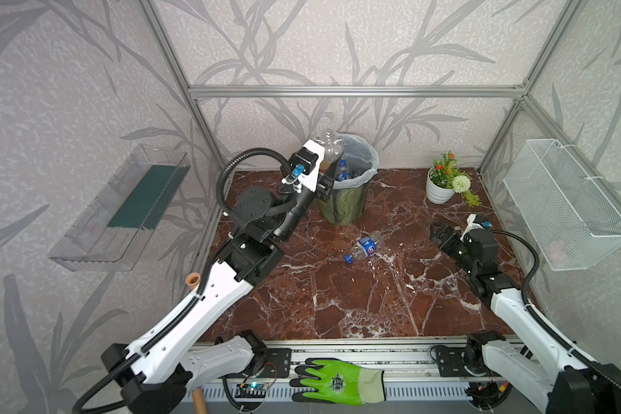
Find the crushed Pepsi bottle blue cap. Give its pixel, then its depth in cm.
(366, 246), 94.1 cm
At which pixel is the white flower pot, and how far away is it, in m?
(437, 194), 1.053 m
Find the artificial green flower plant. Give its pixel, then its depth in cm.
(446, 171), 100.9 cm
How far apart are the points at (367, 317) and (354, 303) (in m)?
0.058
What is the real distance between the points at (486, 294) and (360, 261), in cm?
43.4
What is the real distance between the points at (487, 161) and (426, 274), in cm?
62.2
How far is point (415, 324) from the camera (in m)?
0.818
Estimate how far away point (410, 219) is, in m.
1.067
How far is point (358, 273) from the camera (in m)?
0.924
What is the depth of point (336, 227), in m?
1.040
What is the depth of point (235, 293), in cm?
43.4
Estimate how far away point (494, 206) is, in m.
1.163
